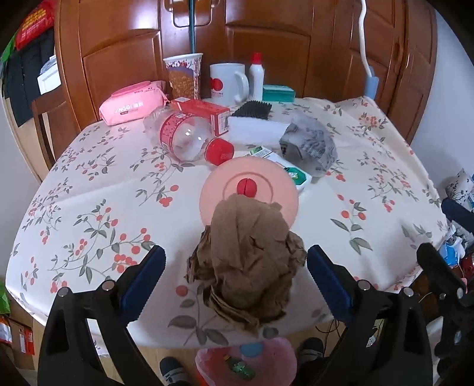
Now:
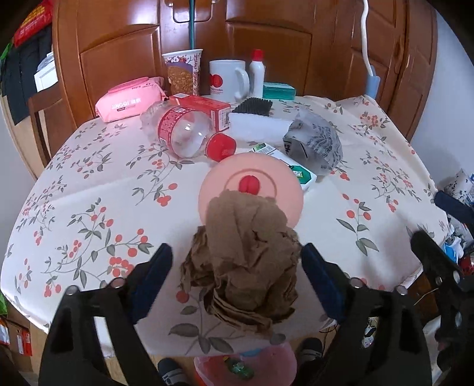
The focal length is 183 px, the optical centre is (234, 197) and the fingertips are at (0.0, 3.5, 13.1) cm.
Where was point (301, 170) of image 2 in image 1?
[297, 171]
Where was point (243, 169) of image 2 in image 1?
[241, 172]
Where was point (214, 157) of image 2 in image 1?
[213, 161]
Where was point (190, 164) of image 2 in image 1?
[191, 166]
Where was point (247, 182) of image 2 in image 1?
[244, 184]
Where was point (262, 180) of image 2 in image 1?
[259, 182]
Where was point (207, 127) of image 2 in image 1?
[207, 131]
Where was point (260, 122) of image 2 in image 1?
[258, 126]
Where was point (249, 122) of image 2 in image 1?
[248, 125]
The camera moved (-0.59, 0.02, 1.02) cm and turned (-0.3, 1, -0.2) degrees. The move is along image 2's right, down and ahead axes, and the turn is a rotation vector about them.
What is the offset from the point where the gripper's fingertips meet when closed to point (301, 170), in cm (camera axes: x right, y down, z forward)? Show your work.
Match in image 1: (297, 171)
Lens distortion: small
Corrected for the turn = (297, 171) rotated by (0.3, -1, 0.2) degrees = (294, 170)
Disparity in x = 294 - 301 = -7 px, too small to triangulate
Depth by eye ~ 18.6 cm
Right of the camera ~ 7.2 cm
Down from the camera ~ -2.9 cm
From the fingertips = (right, down, depth) - fingertips = (7.2, -2.9, 18.6) - (0.0, 3.5, 13.1) = (7.2, -6.4, 5.5) cm
Between the fingers? no
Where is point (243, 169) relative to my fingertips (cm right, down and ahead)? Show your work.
Match in image 1: (241, 172)
Lens distortion: small
Corrected for the turn = (241, 172) rotated by (0.3, -1, 0.2) degrees = (238, 171)
Disparity in x = 238 - 243 = -5 px, too small to triangulate
Depth by eye ~ 16.7 cm
Right of the camera = (x - centre x) * depth / focal length = (243 - 234) * 16.7 / 183 = 0.8 cm
Down from the camera = (y - centre y) * depth / focal length = (169 - 197) * 16.7 / 183 = -2.6 cm
From the fingertips = (right, down, depth) - fingertips = (0.8, -2.6, 16.7) - (0.0, 3.5, 13.1) = (0.8, -6.1, 3.6) cm
Between the fingers? no
